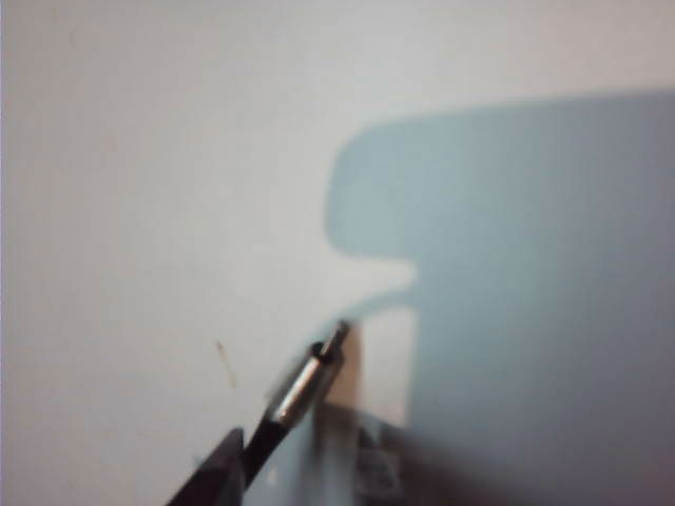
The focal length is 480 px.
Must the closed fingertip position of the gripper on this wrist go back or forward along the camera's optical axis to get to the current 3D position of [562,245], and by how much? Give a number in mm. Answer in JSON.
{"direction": "back", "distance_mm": 19}

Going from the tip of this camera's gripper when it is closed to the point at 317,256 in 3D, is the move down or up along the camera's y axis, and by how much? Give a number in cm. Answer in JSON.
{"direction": "up", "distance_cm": 3.7}

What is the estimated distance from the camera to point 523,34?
7.2 cm

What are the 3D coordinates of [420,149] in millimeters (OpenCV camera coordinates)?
(13, -19, 85)

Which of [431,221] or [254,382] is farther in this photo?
[254,382]

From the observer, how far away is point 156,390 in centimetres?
15.4

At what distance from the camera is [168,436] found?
0.515ft

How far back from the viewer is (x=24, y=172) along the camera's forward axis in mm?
171

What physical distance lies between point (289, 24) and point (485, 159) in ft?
0.157

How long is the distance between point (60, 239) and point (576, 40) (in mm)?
167

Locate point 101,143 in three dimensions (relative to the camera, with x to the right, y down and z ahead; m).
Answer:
(-0.071, -0.032, 0.140)

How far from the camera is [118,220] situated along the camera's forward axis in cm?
14.5

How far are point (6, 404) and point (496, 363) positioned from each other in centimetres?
25.2

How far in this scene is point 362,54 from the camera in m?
0.088

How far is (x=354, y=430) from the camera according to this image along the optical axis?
4.32 inches

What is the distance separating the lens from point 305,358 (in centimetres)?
10.6

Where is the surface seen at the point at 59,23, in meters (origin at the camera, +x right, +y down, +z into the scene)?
(-0.083, -0.067, 0.139)

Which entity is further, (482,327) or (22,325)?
(22,325)

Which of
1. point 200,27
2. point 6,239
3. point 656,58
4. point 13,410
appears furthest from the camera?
point 13,410

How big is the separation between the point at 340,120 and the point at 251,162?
26 mm

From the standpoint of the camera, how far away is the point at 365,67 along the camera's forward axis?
0.088 meters

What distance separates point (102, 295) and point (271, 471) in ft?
0.267

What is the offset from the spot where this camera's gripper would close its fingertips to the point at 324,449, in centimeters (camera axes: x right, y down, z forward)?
(0.4, 1.0, 2.2)

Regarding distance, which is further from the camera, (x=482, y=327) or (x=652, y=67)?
(x=482, y=327)

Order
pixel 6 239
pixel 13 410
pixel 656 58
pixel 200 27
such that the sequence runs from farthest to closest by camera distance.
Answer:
pixel 13 410
pixel 6 239
pixel 200 27
pixel 656 58

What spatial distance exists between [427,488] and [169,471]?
10.0 cm

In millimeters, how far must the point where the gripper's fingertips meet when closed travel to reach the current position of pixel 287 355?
26
